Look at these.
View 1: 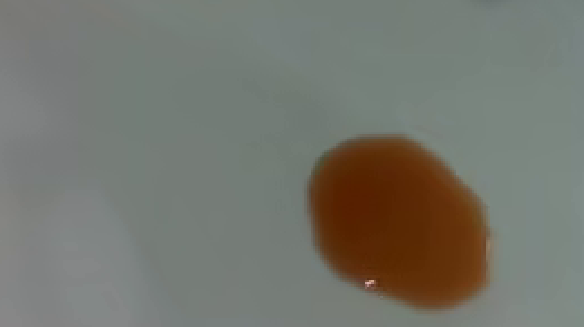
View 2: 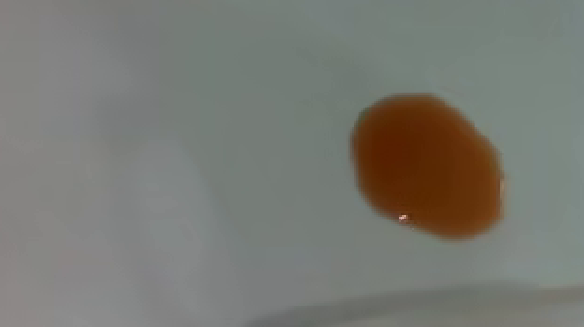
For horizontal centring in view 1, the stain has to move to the left.
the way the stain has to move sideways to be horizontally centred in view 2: left.
